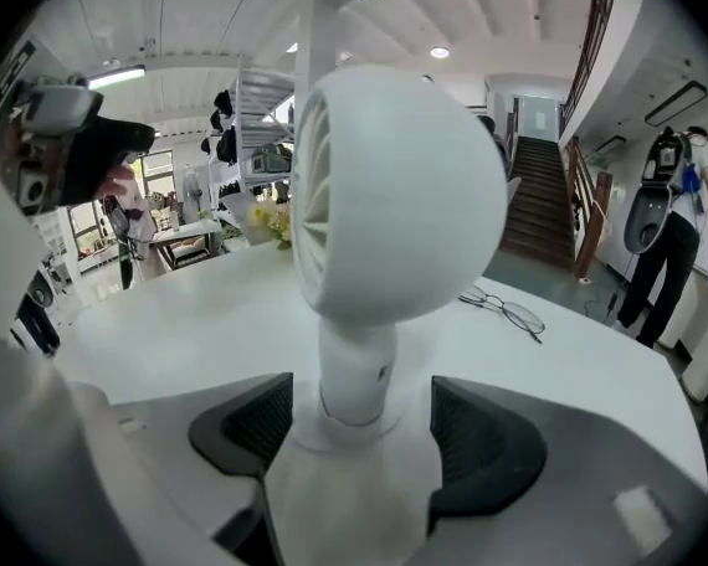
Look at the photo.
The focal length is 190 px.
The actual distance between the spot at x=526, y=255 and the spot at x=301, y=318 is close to 295.2 centimeters.
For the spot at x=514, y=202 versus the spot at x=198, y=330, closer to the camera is the spot at x=198, y=330.
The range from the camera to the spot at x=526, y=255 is 194.1 centimeters.
